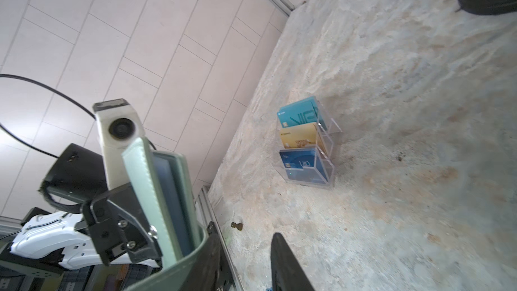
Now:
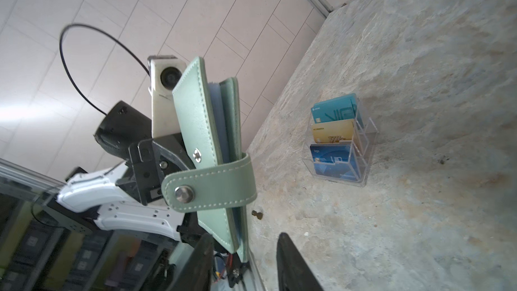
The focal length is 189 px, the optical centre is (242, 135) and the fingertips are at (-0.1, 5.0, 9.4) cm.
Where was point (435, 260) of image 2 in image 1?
[401, 261]
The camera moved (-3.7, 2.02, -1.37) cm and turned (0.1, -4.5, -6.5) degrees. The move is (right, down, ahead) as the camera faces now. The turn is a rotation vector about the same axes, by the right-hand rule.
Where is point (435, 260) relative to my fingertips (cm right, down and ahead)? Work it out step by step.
Match in image 1: (401, 261)
Lens distortion: small
With the camera's turn undone = (401, 261) rotated by (-0.1, 4.5, 6.5) degrees = (411, 290)
Disparity in y = 290 - 260 = 30 px
Pixels from centre = 290 - 135 = 155 px
Depth = (focal length * move down - pixels from centre * move ahead) / disparity = (189 * 2.02 - 155 * (-1.37)) / 30 = (381.78 - (-212.35)) / 30 = 594.13 / 30 = 19.8 cm
Right of the camera ≈ 20.4 cm
Down from the camera ≈ 12.1 cm
Offset = (right, down, depth) - fingertips = (20.4, 12.1, 19.8) - (-0.1, 5.0, 9.4) = (20.5, 7.1, 10.4) cm
Between the fingers? no
